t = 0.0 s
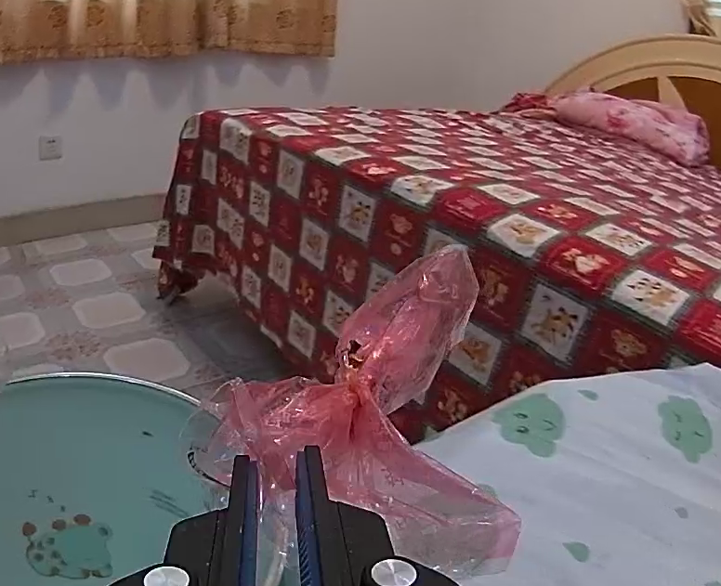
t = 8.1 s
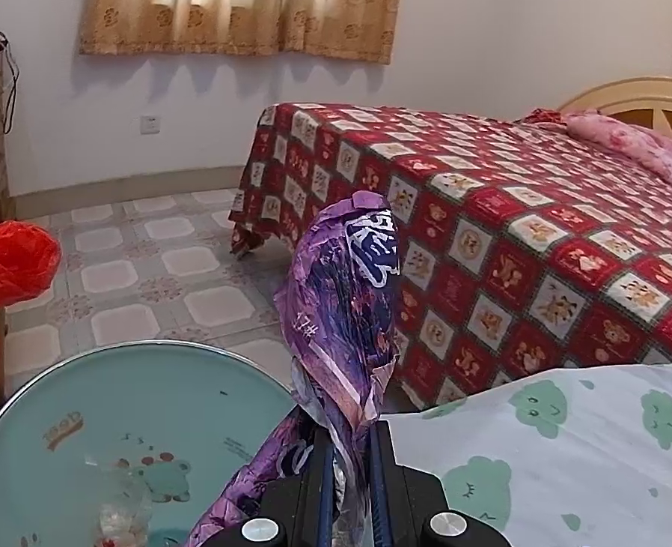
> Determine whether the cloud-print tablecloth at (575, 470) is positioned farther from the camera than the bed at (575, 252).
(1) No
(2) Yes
1
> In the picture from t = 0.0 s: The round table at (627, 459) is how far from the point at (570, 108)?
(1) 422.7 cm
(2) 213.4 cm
2
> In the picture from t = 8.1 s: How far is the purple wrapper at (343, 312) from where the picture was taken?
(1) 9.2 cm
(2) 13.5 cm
2
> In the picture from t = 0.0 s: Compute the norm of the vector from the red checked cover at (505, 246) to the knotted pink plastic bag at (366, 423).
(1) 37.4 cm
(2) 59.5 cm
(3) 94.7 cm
2
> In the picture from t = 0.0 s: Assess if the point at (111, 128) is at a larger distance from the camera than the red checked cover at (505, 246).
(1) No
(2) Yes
2
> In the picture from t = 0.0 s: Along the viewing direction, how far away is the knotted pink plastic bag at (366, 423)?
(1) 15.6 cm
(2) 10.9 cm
1
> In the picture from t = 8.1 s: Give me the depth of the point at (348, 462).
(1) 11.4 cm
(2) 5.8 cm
1
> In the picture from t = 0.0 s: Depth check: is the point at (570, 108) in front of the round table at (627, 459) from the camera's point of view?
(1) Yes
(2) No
2
